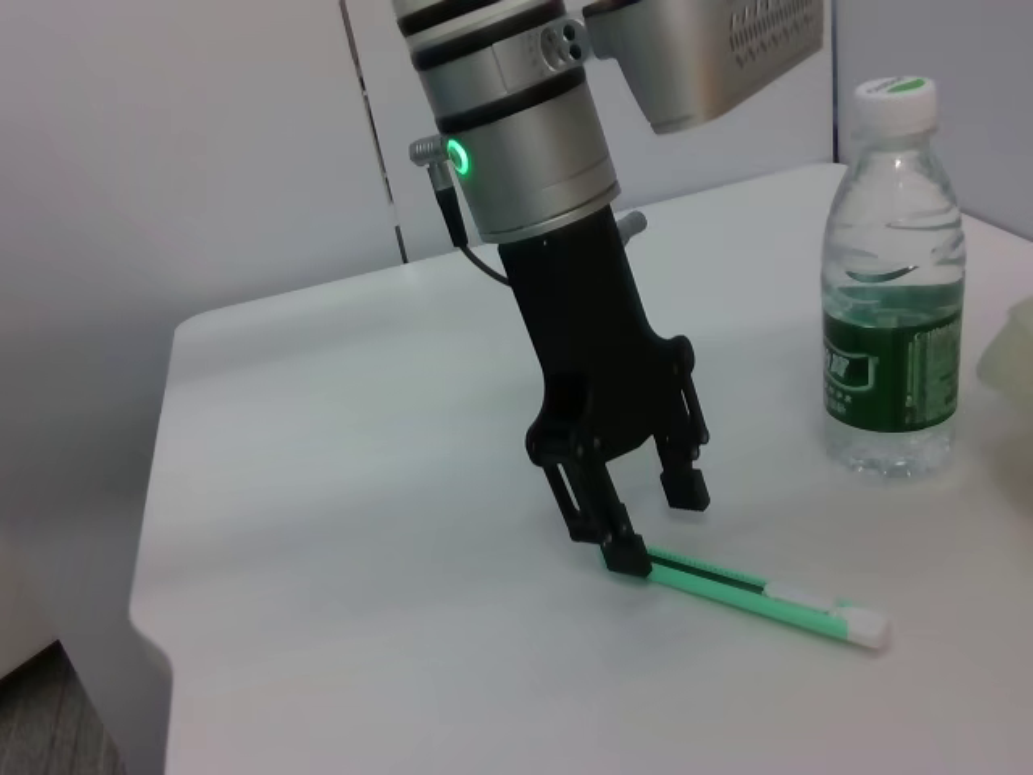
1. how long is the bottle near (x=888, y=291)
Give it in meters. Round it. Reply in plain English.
It's 0.18m long.
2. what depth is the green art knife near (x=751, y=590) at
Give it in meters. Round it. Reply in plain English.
About 0.40m.
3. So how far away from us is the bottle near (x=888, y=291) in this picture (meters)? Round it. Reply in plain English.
Its depth is about 0.42m.
